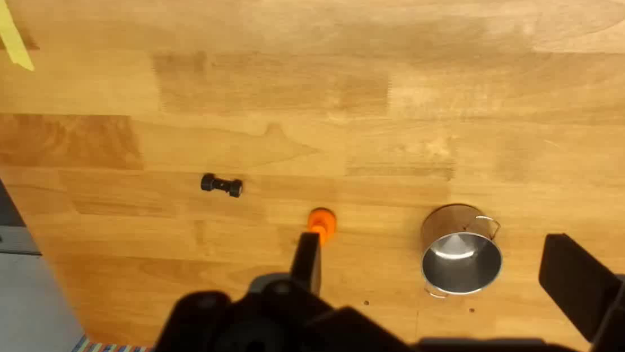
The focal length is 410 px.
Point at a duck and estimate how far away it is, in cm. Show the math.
Location: (323, 224)
Opposite edges: (310, 211), (334, 235)
Size in pixels = sqrt((334 - 310)**2 + (235 - 211)**2) = 34 px
Actual size ~ 4.5 cm
Distance from the camera = focal length * actual size / size in pixels = 410 * 4.5 / 34 = 54.3 cm
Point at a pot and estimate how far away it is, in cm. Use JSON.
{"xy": [462, 264], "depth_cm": 55.6}
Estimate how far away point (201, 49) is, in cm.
45.9
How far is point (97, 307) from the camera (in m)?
0.733
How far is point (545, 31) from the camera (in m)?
0.413
